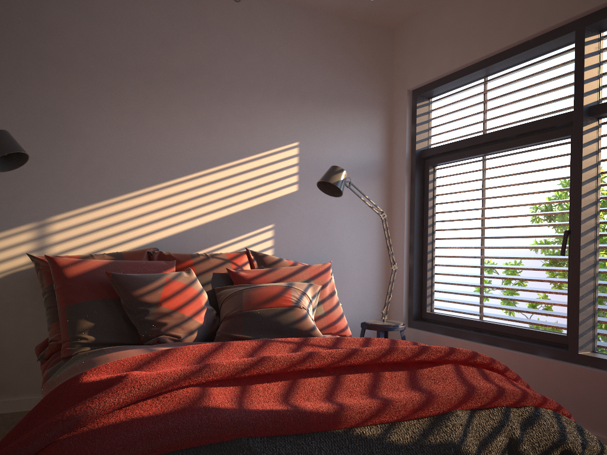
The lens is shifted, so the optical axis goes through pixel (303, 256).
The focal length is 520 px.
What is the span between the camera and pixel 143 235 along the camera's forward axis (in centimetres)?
356

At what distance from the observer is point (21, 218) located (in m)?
3.24

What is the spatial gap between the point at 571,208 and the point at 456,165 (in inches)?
45.8

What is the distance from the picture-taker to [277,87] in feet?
13.0

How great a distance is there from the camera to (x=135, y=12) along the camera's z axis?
352 cm

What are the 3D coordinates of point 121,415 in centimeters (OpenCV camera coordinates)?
(-55, 48, 159)

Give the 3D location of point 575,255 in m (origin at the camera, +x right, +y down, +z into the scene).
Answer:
(1.53, -0.01, 2.95)

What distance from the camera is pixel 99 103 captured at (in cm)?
343

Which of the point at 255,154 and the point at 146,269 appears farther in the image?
the point at 255,154

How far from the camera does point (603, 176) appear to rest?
2.94 meters

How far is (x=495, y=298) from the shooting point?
11.9 ft

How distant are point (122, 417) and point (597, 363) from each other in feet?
8.11

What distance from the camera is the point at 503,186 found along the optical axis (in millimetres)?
3582

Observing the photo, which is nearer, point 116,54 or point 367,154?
point 116,54

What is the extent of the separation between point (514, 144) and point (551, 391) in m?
1.57

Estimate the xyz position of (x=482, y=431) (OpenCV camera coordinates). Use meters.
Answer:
(0.64, 0.63, 1.89)

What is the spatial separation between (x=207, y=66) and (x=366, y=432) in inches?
115

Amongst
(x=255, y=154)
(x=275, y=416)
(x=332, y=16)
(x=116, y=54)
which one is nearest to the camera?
(x=275, y=416)

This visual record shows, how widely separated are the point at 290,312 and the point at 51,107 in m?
2.01

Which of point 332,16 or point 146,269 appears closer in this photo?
point 146,269

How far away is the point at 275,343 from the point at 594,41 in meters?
2.47

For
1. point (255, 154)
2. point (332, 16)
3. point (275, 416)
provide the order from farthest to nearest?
point (332, 16) → point (255, 154) → point (275, 416)

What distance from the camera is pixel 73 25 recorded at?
3.35m
